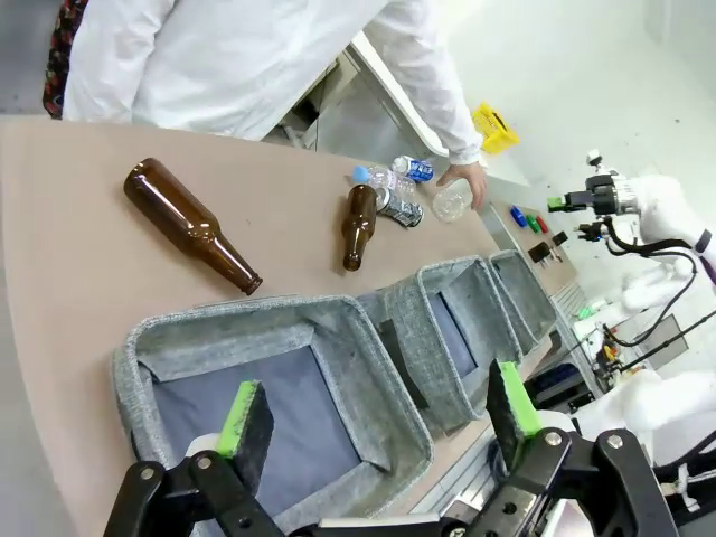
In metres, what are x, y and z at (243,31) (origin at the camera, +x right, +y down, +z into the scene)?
(-0.153, -0.324, 0.458)

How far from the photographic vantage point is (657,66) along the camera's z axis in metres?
2.375

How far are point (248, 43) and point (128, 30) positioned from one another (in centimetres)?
17.4

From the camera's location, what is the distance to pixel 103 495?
0.817ft

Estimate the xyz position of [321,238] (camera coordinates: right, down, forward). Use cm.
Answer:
(-5.7, -5.6, 62.3)

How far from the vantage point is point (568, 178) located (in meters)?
3.031

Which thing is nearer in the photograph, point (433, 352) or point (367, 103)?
point (433, 352)

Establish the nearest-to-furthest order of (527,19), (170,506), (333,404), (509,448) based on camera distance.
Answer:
(170,506)
(509,448)
(333,404)
(527,19)

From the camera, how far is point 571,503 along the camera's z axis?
85.2 centimetres

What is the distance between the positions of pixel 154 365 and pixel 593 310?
2394 millimetres

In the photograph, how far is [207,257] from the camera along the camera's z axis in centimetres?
41.8

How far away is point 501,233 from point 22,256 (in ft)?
6.649

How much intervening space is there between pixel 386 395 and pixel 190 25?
1.721 ft

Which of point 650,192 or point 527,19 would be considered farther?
point 527,19

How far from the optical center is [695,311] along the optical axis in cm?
244.1

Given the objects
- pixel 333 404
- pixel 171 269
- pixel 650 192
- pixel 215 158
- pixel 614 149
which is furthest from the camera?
pixel 614 149

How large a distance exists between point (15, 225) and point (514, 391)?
17.11 inches

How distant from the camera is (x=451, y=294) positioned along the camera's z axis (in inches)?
29.84

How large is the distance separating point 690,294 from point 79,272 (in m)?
3.633

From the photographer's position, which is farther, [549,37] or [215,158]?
[549,37]

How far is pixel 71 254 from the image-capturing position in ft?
1.086

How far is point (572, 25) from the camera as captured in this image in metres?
2.046

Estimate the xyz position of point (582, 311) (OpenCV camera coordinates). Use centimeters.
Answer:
(135.8, 22.2, 219.5)
